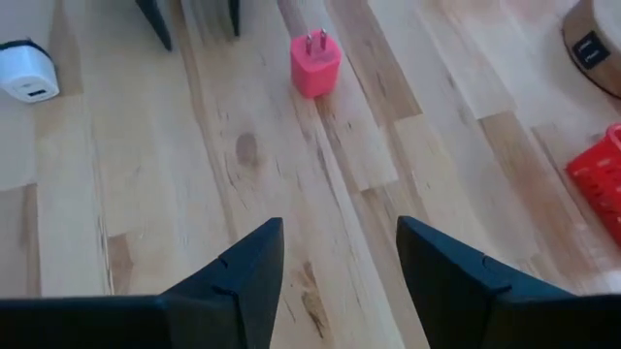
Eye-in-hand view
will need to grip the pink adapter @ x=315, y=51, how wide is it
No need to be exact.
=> 4 centimeters
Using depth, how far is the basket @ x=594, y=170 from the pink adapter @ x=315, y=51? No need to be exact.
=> 23 centimeters
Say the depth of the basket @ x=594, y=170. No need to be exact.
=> 24 centimeters
